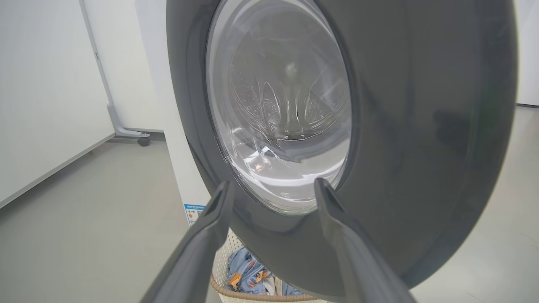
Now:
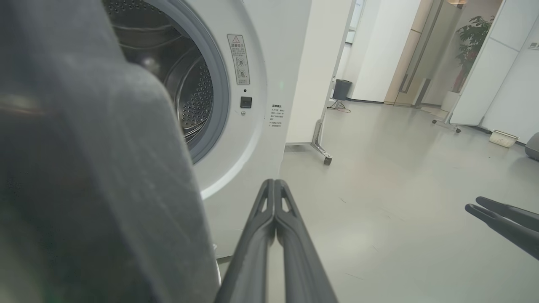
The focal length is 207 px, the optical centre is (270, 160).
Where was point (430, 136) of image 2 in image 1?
out of view
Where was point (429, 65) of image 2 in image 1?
out of view
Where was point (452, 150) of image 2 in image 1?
out of view
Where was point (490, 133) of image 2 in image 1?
out of view
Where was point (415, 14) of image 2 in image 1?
out of view
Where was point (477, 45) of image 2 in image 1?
out of view
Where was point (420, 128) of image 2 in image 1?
out of view
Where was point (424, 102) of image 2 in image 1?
out of view
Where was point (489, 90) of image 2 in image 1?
out of view
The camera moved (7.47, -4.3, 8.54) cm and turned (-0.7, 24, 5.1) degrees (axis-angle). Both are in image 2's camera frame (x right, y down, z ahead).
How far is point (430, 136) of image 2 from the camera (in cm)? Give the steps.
Same point in image 1: out of view, so can't triangulate
Estimated depth ≈ 232.7 cm
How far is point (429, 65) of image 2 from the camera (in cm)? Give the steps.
Same point in image 1: out of view, so can't triangulate
Estimated depth ≈ 354.4 cm
